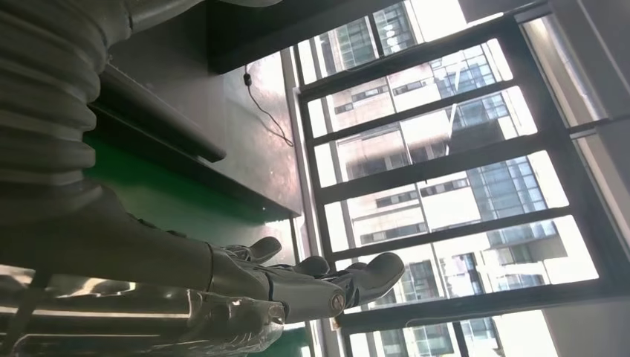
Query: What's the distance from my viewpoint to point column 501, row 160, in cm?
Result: 292.4 centimetres
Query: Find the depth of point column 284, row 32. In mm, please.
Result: 505 millimetres
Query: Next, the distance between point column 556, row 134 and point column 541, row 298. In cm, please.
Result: 138.3 centimetres
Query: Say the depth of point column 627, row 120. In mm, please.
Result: 2405 millimetres
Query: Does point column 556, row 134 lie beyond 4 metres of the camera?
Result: Nope
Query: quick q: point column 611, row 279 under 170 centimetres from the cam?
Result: Nope
